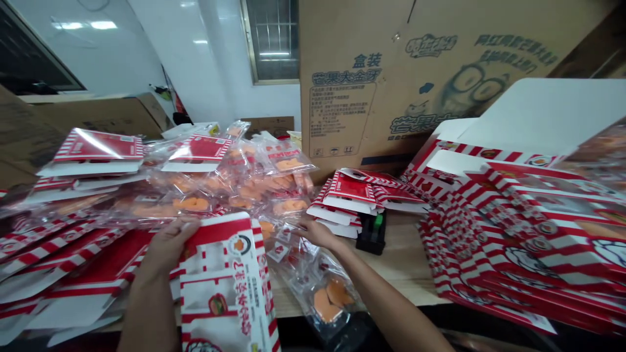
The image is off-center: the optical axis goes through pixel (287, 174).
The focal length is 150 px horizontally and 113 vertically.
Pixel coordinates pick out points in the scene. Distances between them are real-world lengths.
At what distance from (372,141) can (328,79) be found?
29.1cm

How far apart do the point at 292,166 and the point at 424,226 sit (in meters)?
0.457

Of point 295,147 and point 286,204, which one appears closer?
point 286,204

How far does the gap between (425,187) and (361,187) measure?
0.201 meters

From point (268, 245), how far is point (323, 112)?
0.514 meters

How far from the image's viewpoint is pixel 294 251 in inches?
15.11

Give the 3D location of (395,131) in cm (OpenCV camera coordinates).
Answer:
(36.4, -19.3, 51.8)

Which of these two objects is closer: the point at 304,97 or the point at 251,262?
the point at 251,262

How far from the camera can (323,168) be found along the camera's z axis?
0.608 metres

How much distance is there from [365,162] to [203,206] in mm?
608

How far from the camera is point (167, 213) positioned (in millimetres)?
368

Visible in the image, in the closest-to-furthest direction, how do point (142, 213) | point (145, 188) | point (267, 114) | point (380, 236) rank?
point (142, 213) → point (380, 236) → point (145, 188) → point (267, 114)

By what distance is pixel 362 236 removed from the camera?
410 millimetres

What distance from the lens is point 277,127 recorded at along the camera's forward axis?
1.972m

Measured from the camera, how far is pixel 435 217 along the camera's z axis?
0.427 metres

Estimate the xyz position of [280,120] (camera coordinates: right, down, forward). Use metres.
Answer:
(-0.084, -0.945, 2.005)

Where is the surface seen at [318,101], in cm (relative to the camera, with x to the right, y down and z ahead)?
(8.6, -27.0, 42.7)

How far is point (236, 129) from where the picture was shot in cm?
67.1

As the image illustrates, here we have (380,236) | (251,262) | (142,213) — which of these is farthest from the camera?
(380,236)

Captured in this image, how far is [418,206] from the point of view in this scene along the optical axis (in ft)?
1.534

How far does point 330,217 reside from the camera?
45.2cm

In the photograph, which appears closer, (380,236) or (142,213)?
(142,213)

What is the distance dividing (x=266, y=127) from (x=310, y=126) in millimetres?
1624
